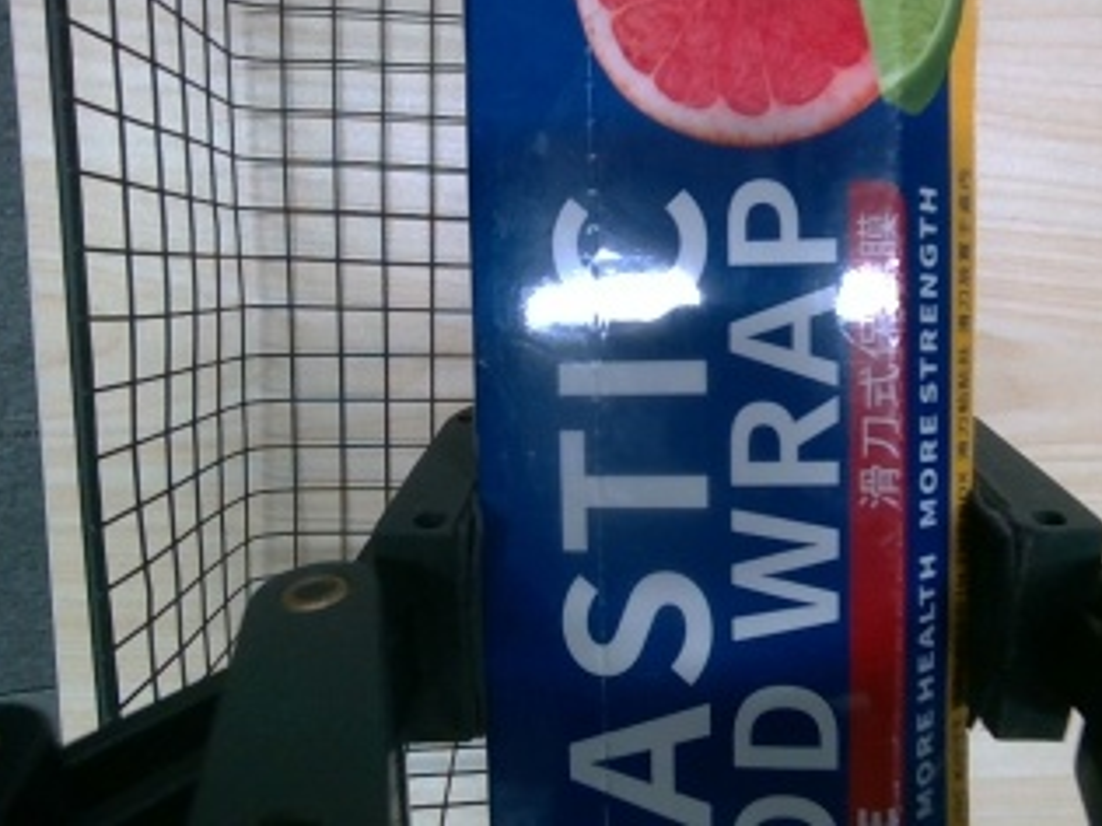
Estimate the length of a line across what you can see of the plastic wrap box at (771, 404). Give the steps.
Physical span ≈ 4.6 cm
Edges: (477, 410), (946, 401)
Span in pixels = √((946 − 477)² + (410 − 401)²) = 469 px
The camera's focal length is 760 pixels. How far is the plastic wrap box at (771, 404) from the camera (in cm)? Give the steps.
Depth = focal length × physical span ÷ span in pixels = 760 × 4.6 ÷ 469 = 7.5 cm
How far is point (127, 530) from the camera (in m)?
0.21
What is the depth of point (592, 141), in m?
0.07
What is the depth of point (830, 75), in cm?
7.1
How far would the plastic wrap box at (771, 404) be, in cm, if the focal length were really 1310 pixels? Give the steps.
Depth = focal length × physical span ÷ span in pixels = 1310 × 4.6 ÷ 469 = 12.8 cm
